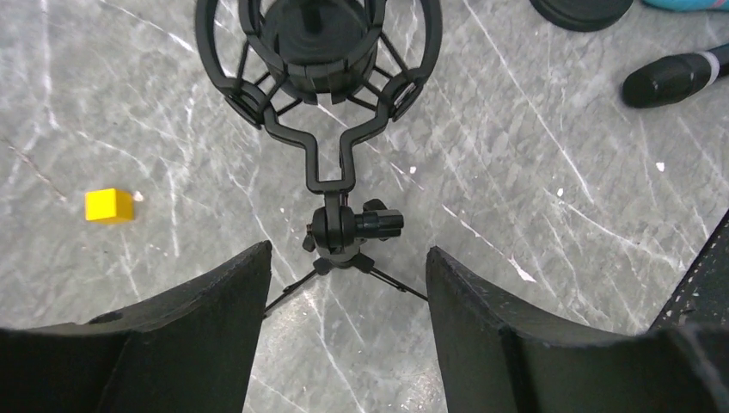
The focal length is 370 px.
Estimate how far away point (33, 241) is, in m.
0.334
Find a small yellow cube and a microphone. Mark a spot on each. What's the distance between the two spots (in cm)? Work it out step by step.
Small yellow cube: pixel (110, 202), depth ≈ 31.6 cm
Microphone: pixel (671, 79), depth ≈ 33.4 cm
Difference in the image plane ≈ 51.1 cm
Depth difference = 33.4 − 31.6 = 1.8 cm
Distance = √(difference in the image plane² + depth difference²) = √(51.1² + 1.8²) = 51.1 cm
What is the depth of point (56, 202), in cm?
34.1
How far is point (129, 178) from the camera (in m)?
0.347
